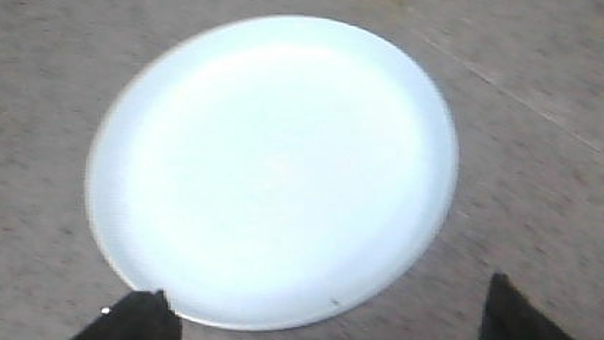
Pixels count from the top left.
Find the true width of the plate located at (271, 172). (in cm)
18.4

